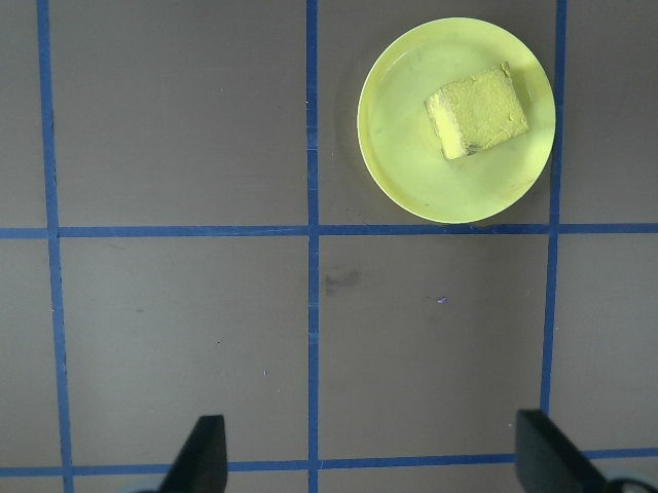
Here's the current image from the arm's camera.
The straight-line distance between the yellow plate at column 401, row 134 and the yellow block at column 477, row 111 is 8.0 cm.
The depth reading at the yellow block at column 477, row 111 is 38.9 cm.
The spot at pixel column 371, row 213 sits 45.7 cm from the camera.
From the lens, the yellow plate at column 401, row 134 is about 44.7 cm away.
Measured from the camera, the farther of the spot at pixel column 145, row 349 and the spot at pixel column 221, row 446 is the spot at pixel column 145, row 349.
